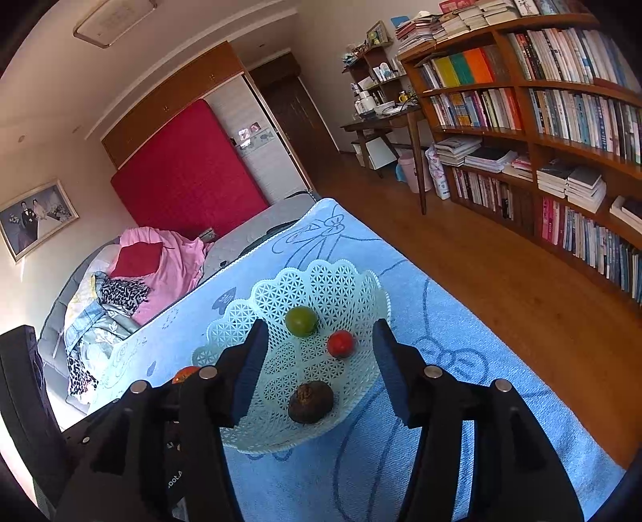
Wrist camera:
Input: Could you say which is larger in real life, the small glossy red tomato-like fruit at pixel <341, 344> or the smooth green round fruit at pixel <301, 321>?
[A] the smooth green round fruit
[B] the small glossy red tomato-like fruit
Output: [A]
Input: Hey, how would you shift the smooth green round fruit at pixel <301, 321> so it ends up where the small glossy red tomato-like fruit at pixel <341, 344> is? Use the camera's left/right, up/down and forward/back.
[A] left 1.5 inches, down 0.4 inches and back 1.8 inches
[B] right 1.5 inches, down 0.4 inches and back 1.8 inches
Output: [B]
